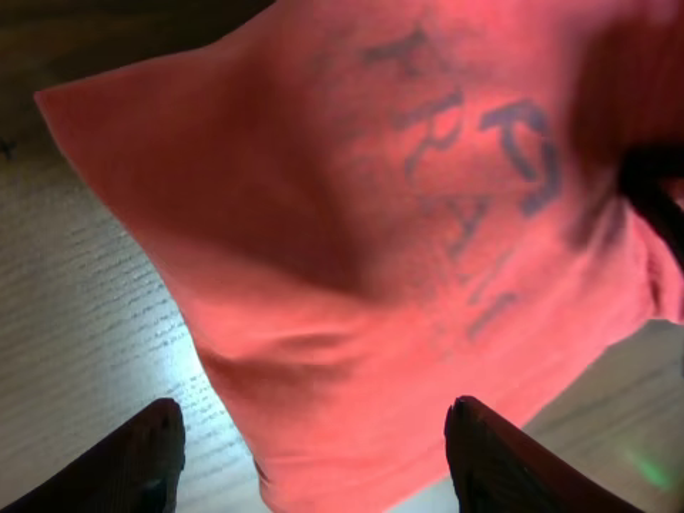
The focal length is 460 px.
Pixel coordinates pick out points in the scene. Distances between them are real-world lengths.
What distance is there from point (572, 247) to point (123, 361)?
0.582ft

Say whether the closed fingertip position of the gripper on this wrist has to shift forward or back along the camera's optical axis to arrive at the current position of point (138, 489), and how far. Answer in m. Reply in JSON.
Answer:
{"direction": "back", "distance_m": 0.024}

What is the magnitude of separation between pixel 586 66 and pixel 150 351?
0.187 metres

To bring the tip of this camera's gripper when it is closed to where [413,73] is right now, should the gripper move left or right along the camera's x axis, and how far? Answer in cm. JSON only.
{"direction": "right", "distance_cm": 2.9}

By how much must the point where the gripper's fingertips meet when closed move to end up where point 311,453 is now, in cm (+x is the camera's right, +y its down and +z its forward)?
(-0.6, 4.0, 7.7)

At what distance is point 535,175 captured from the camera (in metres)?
0.174

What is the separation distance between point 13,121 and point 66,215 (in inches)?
1.20

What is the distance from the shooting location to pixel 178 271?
13.8 cm

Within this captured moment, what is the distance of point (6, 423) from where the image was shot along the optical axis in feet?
0.505

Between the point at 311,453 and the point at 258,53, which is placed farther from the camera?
the point at 311,453

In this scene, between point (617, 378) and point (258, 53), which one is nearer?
point (258, 53)

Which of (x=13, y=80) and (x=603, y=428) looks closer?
(x=13, y=80)

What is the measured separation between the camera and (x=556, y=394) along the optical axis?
0.228 metres

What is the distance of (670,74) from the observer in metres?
0.176

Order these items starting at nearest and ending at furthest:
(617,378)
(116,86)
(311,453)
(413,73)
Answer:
(116,86)
(413,73)
(311,453)
(617,378)

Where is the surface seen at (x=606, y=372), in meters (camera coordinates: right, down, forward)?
(0.141, 0.062, 0.253)

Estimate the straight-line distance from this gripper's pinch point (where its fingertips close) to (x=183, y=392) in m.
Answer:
0.097

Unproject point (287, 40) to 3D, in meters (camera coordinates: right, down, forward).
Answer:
(-0.016, -0.063, 0.134)

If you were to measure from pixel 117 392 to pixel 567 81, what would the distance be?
0.647 ft

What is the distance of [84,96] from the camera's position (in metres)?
0.124

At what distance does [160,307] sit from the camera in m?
0.161

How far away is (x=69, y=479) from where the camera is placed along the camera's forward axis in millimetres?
59

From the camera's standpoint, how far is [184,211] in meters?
0.136

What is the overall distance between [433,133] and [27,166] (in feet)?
0.421

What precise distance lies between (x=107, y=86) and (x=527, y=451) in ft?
0.434

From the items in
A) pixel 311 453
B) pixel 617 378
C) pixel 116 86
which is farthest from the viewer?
pixel 617 378

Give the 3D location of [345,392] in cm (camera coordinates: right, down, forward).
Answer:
(0.1, 4.9, 16.7)
